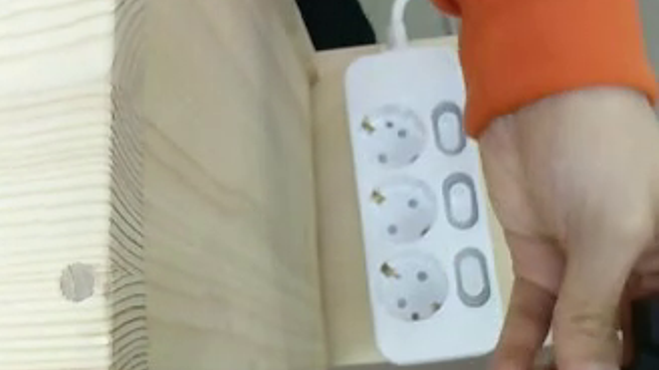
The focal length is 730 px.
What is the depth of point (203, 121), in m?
0.212
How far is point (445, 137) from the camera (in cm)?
40.1
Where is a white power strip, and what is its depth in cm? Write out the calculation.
Pixel: (420, 192)
Edges: (403, 49), (443, 358)
Size in pixels = √((443 - 403)² + (358 - 49)²) = 312 px
True size ≈ 17.8 cm
Distance from the camera = focal length × true size / size in pixels = 730 × 17.8 / 312 = 41.6 cm
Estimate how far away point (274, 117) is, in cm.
32.0
